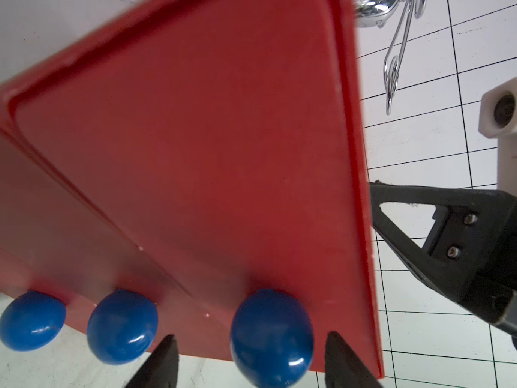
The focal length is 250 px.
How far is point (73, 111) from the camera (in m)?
0.052
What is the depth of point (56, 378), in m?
0.189
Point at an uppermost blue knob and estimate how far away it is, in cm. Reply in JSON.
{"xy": [272, 324], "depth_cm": 8.3}
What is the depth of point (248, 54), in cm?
4.0
